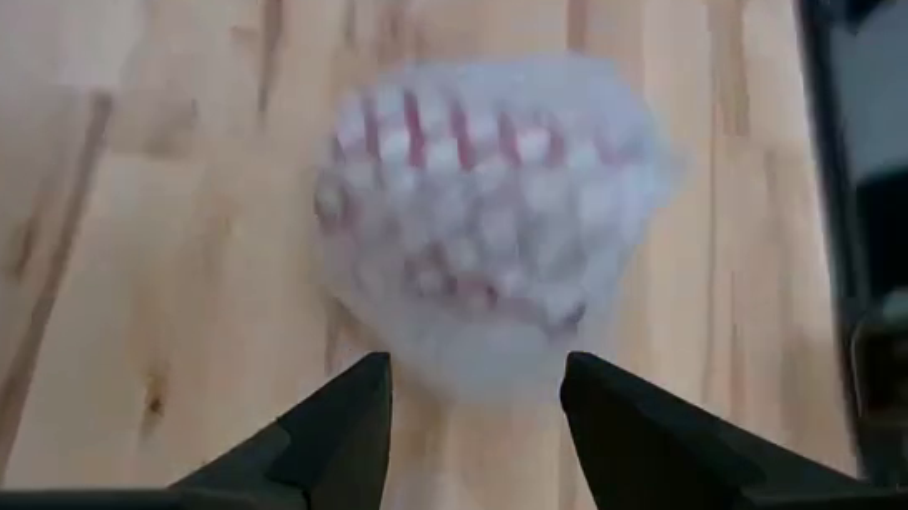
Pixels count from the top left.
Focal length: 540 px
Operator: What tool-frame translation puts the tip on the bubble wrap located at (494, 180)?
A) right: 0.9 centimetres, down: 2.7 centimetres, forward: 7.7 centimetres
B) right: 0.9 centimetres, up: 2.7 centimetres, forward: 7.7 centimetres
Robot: B)
